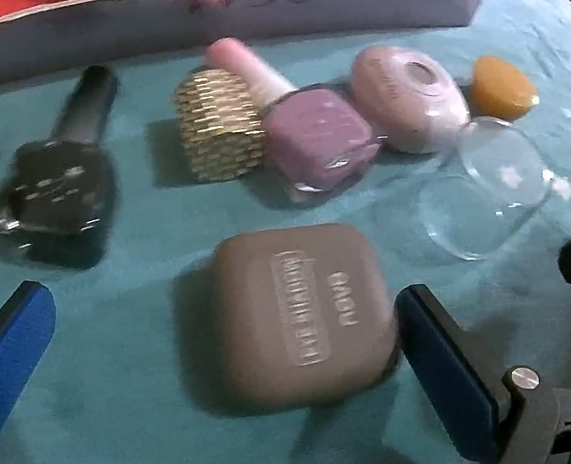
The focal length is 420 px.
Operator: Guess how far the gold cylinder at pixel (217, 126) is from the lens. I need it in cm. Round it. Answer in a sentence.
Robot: That's 12 centimeters.
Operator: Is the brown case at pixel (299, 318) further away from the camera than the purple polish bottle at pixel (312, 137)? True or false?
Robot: false
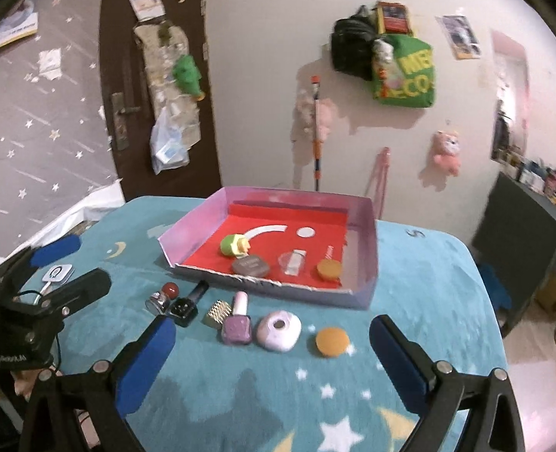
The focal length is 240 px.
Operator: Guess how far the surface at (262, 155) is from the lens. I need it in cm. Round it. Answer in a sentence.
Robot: That's 145 centimeters.
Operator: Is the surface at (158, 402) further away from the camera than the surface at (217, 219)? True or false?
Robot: false
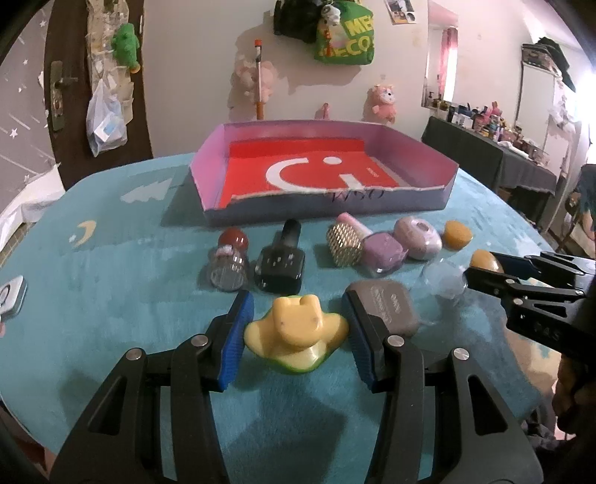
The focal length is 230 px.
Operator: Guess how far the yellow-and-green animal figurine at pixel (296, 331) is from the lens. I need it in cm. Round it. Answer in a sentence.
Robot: That's 8 centimeters.
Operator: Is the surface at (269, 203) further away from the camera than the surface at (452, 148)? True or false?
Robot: false
